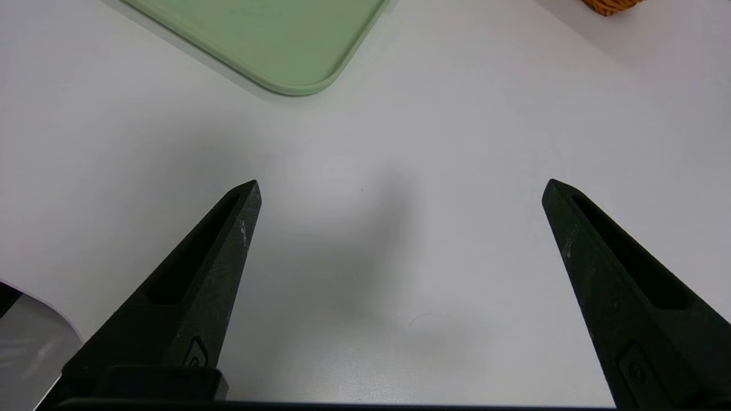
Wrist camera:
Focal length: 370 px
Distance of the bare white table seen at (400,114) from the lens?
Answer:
0.242m
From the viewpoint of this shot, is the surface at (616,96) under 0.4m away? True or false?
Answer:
true
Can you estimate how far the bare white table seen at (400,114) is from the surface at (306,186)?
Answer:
0.081m
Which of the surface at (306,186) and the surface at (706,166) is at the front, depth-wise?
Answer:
the surface at (306,186)
